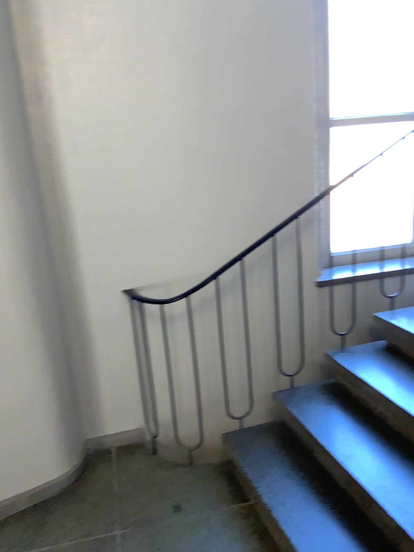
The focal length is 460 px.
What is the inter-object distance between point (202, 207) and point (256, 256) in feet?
1.39

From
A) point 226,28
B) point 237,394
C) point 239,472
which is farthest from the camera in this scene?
point 237,394

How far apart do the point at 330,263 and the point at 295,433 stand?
1.13 m

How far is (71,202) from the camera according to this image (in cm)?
230

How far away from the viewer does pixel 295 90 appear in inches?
97.0

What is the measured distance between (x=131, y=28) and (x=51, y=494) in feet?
7.53

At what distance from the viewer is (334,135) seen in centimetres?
283

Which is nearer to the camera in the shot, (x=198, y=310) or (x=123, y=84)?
(x=123, y=84)

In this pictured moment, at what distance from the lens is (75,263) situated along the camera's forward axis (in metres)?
2.36

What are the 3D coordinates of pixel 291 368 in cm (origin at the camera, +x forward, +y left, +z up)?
(281, -52, -60)

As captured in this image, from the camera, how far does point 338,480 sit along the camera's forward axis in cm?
189

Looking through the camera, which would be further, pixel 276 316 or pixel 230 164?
pixel 276 316

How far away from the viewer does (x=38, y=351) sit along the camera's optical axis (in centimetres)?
220

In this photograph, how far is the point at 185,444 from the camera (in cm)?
275

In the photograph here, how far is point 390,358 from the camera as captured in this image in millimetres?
2436

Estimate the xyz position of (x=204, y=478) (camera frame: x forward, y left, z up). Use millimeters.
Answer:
(2301, 6, -1045)

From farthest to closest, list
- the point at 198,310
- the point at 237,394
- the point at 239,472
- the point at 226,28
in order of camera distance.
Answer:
the point at 237,394
the point at 198,310
the point at 226,28
the point at 239,472

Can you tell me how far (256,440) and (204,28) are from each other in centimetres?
210

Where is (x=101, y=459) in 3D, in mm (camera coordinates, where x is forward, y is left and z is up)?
(2531, 576, -1042)

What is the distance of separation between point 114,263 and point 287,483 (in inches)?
53.2

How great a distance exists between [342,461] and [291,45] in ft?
6.65

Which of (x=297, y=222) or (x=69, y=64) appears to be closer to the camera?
(x=69, y=64)

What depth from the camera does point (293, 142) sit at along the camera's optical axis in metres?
2.52
